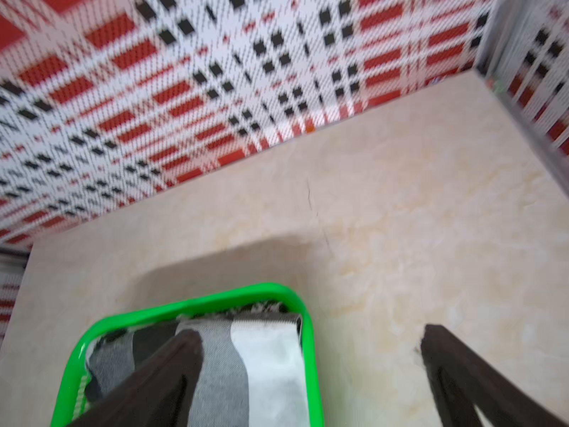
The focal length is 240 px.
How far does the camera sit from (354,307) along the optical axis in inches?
14.00

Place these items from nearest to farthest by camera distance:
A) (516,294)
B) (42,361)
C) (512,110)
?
(516,294)
(512,110)
(42,361)

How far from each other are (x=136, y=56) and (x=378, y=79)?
41.1 cm

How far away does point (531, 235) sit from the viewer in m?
0.307

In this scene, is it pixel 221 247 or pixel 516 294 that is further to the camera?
pixel 221 247

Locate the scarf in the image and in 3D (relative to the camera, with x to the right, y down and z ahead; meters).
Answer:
(268, 362), at (-0.018, 0.164, 0.286)

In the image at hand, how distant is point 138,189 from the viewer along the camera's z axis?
1.971ft

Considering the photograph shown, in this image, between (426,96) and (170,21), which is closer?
(170,21)

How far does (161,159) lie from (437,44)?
58.5 cm

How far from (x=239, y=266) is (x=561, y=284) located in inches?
18.68

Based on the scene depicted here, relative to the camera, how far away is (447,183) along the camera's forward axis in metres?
0.377

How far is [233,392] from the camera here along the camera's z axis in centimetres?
29.8

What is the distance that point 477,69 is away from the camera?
1.459ft

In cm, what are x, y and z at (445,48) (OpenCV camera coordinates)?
(29.9, -28.4, 41.5)

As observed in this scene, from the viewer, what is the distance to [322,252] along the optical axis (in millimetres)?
408

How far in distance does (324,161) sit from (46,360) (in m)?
0.684

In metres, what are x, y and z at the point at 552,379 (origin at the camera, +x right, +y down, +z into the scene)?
(0.309, 0.179, 0.249)

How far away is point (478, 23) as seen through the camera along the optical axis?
38.6cm
